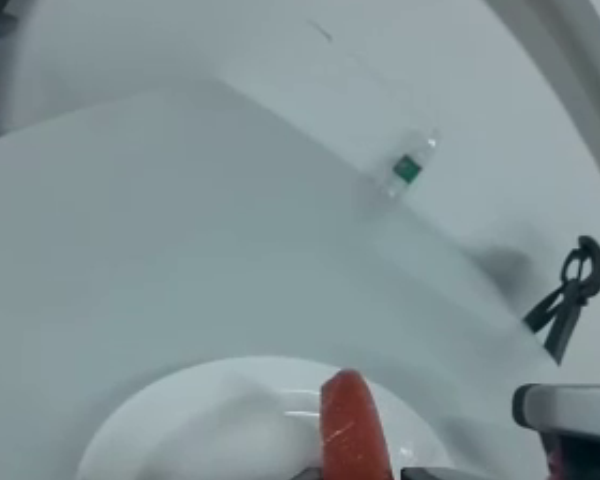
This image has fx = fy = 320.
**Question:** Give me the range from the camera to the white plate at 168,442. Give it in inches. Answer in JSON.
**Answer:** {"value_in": 3.6}

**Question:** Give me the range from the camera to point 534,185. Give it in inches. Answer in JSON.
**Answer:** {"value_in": 35.3}

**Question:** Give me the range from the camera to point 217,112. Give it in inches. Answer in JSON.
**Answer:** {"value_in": 19.9}

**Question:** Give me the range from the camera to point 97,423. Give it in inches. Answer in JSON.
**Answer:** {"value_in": 3.6}

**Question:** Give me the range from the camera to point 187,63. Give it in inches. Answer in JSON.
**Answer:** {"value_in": 30.2}

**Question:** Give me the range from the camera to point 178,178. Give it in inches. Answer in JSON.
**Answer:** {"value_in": 10.5}

